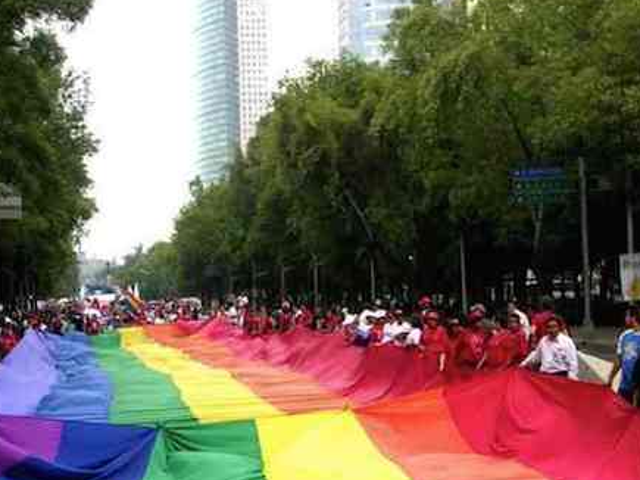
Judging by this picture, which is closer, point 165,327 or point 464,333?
point 464,333

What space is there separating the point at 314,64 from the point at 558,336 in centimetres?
4831

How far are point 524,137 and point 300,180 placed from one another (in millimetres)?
17979

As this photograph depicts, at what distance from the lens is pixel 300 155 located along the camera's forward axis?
58.7 meters

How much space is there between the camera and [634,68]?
109 ft

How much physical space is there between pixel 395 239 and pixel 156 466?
4390cm

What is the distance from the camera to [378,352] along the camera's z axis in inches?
943

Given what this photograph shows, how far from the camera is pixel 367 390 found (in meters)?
23.8

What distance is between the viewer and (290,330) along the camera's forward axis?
123ft

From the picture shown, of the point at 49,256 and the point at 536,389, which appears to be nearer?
the point at 536,389

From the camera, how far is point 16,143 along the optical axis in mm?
39434

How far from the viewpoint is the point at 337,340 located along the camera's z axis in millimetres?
29084

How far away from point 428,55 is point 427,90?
5.96m

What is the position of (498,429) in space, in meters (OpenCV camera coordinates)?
(2.11, 2.24, 15.61)

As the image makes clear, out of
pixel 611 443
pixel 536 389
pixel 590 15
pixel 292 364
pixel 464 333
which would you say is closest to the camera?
pixel 611 443

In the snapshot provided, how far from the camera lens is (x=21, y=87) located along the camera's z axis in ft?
126

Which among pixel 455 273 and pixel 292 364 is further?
pixel 455 273

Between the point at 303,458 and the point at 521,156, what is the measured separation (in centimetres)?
3170

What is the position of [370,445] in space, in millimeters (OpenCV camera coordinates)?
(590, 2428, 15512)

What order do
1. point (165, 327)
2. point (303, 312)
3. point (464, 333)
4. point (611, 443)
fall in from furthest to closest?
point (165, 327) → point (303, 312) → point (464, 333) → point (611, 443)

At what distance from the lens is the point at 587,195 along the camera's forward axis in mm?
44185

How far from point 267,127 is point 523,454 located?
5422cm

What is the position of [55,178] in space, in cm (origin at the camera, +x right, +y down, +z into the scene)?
(-932, -215, 4569)
